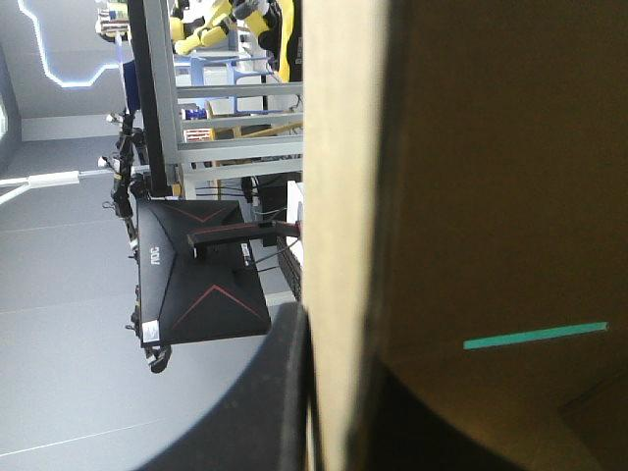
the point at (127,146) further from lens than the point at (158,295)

yes

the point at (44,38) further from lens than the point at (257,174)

yes

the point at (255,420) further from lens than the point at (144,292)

no

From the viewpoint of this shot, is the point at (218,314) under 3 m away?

yes

